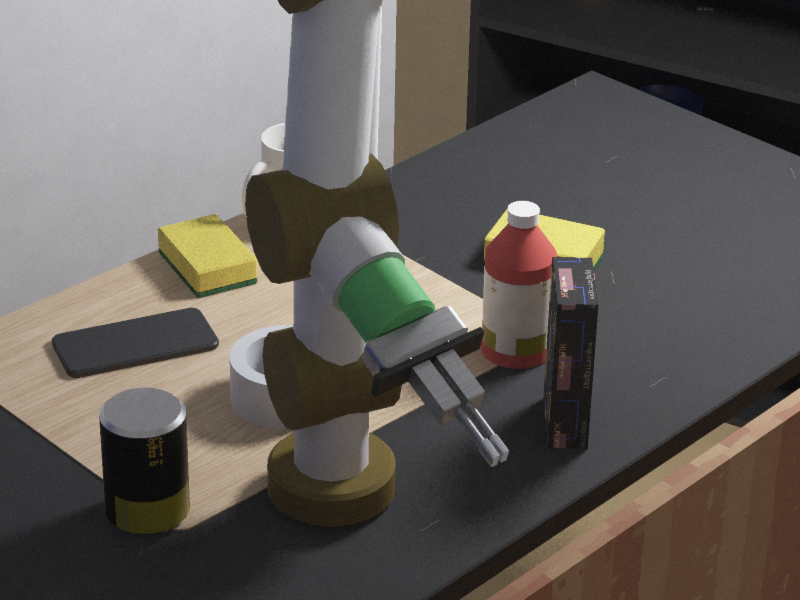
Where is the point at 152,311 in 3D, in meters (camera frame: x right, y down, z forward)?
(-0.248, 0.012, 2.278)

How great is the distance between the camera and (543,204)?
2482 millimetres

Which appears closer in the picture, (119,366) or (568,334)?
(568,334)

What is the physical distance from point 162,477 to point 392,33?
119.4cm

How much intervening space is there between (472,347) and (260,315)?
58.6cm

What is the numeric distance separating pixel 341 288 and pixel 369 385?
0.727 ft

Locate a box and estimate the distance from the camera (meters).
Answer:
(570,352), 2.037 meters

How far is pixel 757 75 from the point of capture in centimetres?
330.6

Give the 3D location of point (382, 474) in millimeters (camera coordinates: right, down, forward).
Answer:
(-15, 153, 1992)

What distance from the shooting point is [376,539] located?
1.973 metres

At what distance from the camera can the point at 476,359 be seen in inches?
87.18

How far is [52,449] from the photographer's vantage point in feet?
6.817

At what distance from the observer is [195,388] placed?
7.097ft

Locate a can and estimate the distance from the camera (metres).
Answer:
(145, 461), 1.923 metres

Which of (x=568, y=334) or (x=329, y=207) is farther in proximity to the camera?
(x=568, y=334)

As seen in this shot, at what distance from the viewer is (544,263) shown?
2150mm

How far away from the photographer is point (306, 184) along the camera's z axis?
1735mm

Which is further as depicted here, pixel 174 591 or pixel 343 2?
pixel 174 591

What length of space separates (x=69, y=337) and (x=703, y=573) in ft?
2.229
